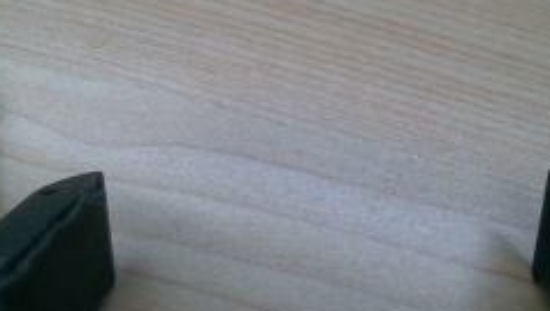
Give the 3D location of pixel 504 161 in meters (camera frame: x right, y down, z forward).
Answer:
(0.053, 0.001, 0.115)

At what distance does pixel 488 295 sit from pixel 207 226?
0.195ft

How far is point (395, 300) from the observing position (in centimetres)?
10.1

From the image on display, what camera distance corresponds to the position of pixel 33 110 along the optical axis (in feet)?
0.399

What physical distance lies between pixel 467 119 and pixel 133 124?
3.13 inches

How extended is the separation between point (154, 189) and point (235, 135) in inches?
0.87

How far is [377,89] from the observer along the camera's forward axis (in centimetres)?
12.4

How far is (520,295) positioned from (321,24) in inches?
3.16

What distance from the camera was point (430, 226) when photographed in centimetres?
10.8

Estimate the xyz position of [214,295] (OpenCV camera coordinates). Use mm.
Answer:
(-12, 28, 101)

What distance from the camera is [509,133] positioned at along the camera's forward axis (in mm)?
118

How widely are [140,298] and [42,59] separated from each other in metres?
0.068

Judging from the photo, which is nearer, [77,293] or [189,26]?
[77,293]

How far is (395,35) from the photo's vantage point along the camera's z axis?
13.2 cm

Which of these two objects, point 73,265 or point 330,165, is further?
point 330,165

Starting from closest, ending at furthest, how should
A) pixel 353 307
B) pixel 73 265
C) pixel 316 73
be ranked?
pixel 73 265
pixel 353 307
pixel 316 73

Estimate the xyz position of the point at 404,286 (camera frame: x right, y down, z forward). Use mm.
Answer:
(26, 27, 102)

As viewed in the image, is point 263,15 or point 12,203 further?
point 263,15

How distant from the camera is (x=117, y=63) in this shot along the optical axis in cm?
12.8

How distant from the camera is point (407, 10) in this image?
0.446 feet

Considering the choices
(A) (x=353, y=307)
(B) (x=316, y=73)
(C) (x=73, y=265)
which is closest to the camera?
(C) (x=73, y=265)

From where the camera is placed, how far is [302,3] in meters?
0.137

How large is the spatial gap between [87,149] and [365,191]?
64 millimetres
